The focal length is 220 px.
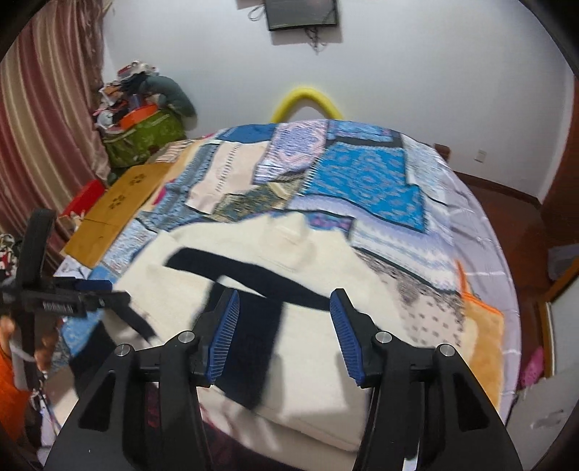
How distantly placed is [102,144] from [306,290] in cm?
199.7

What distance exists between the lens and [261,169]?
22.37 inches

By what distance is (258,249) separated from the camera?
0.952ft

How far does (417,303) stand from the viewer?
0.271 m

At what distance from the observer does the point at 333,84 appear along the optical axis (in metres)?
1.083

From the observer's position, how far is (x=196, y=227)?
1.164ft

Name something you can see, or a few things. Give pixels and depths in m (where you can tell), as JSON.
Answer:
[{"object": "striped curtain", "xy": [43, 120]}, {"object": "brown cardboard sheet", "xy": [115, 206], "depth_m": 0.647}]

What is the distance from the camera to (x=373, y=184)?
17.81 inches

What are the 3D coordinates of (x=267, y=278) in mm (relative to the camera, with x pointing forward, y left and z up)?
(266, 19, -45)

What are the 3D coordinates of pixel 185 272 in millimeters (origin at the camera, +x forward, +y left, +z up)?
(276, 130, -42)

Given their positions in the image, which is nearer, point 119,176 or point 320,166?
point 320,166

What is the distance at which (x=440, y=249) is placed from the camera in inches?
12.60

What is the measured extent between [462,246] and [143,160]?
177.1 centimetres

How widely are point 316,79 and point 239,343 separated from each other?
1.406m

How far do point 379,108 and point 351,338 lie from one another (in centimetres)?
144.5

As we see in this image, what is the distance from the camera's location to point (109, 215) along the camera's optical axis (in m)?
0.616

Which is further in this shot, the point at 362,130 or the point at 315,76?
the point at 315,76
